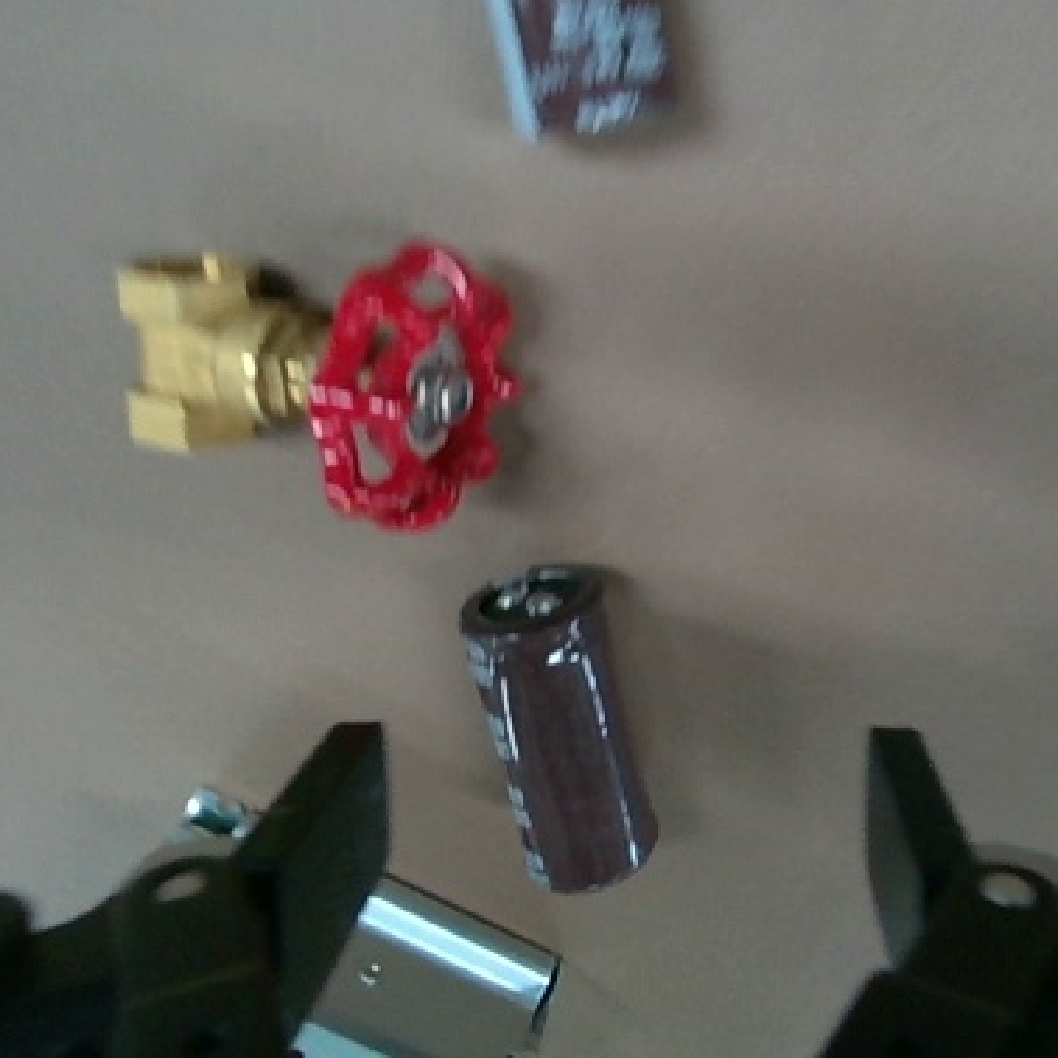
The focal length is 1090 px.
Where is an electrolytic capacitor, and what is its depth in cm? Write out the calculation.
Location: (558, 726)
Endpoints: (527, 570), (592, 888)
Span in pixels = sqrt((592 - 527)^2 + (888 - 570)^2) = 325 px
Actual span ≈ 6.7 cm
Distance from the camera = focal length * actual span / span in pixels = 1090 * 6.7 / 325 = 22.5 cm
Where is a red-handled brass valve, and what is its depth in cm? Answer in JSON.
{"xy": [348, 390], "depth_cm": 17.5}
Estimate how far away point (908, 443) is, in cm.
21.8
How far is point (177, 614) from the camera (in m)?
0.245
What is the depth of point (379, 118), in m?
0.209
